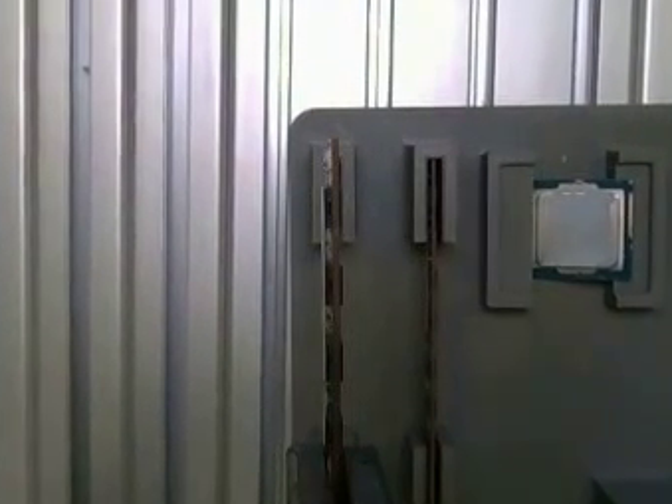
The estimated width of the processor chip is 1.3 inches.
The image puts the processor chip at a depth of 11.3 inches.
